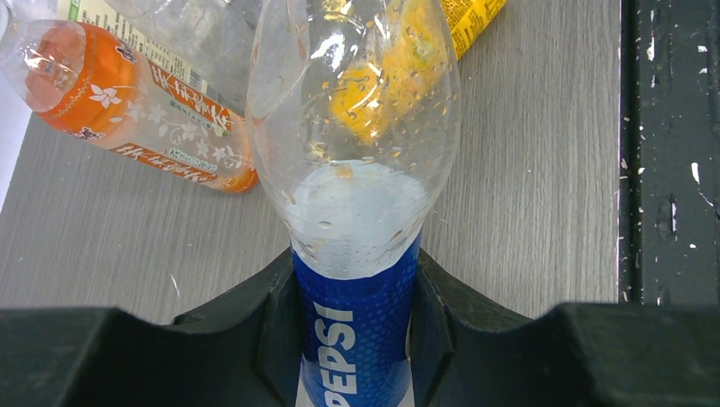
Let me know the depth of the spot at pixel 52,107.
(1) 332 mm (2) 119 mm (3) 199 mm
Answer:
(3)
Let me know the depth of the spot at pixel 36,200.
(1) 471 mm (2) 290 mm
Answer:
(1)
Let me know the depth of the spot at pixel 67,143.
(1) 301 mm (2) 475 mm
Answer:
(2)
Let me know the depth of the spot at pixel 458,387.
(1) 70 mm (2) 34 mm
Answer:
(1)
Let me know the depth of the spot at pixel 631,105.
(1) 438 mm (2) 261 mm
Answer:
(2)
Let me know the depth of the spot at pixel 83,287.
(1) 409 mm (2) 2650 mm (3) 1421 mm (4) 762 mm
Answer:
(1)
